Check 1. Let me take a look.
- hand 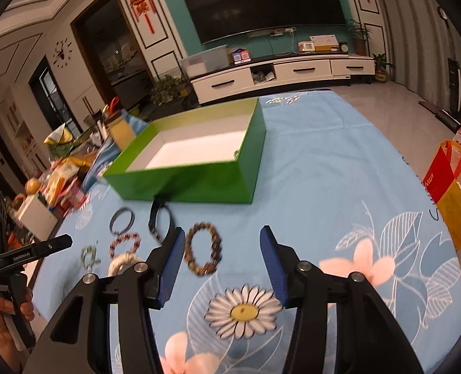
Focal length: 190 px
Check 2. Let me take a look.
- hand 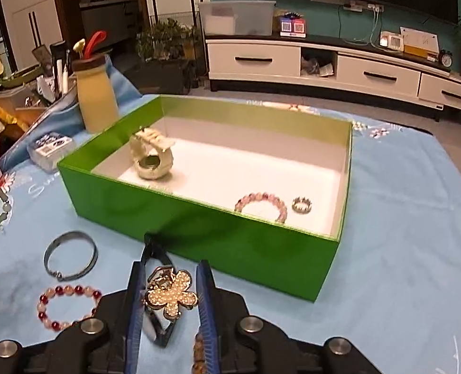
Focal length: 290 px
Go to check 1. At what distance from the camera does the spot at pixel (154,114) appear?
1.8 metres
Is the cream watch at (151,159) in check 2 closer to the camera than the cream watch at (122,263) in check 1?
no
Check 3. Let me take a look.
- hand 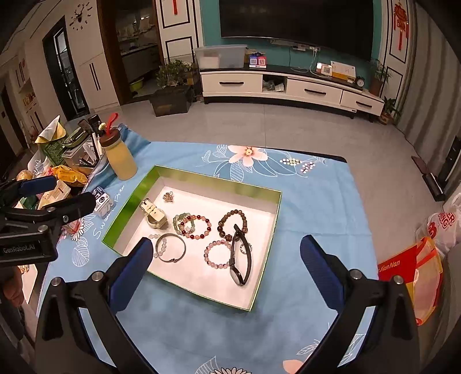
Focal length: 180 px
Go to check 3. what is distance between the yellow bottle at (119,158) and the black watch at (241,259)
0.4 metres
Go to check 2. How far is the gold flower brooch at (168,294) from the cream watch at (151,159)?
0.3 metres
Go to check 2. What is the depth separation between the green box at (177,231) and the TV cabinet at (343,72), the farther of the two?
1.4 metres
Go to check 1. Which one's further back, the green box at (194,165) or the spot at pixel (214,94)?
the spot at pixel (214,94)
